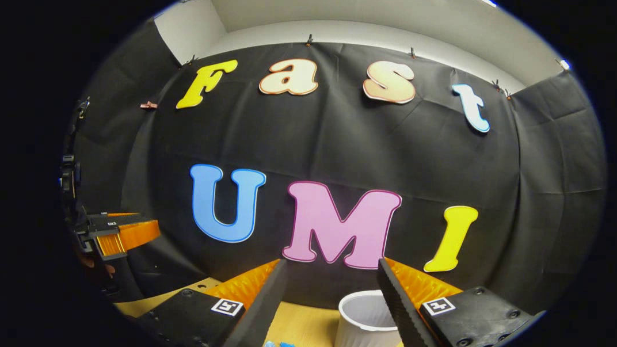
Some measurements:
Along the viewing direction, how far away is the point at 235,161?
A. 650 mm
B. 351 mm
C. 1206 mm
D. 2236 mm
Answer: A
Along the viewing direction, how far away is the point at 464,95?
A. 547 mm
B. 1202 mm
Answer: A
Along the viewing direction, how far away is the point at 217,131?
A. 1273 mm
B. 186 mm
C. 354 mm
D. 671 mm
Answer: D
